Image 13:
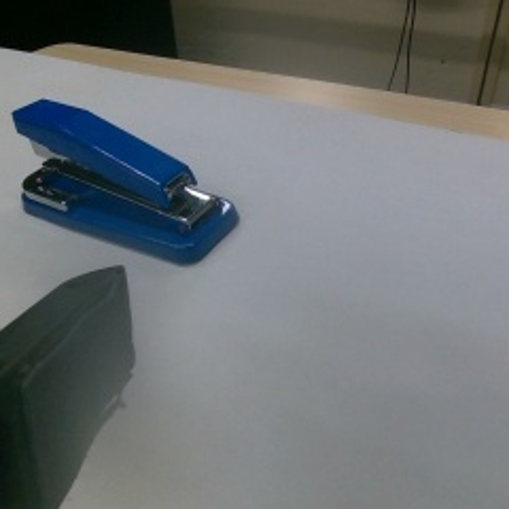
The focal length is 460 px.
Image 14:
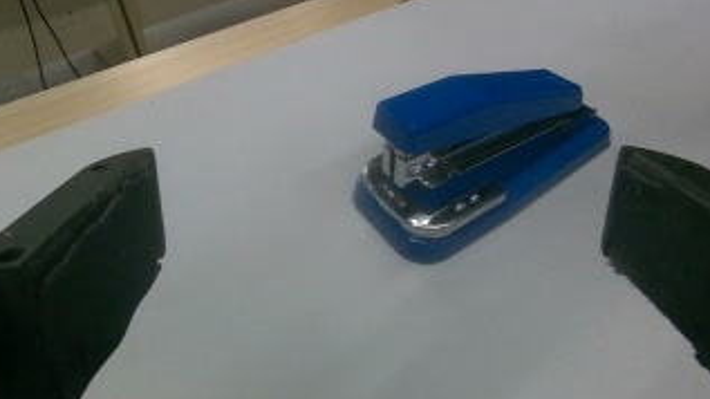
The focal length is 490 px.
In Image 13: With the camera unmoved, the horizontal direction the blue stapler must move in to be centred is right.
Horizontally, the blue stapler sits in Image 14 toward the right.
